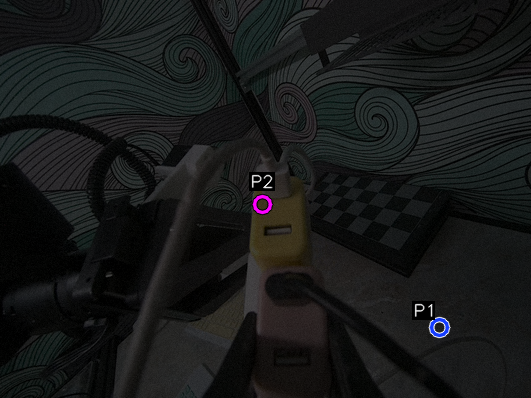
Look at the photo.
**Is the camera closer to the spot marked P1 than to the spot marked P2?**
No

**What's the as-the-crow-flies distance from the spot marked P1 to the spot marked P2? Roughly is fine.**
~35 cm

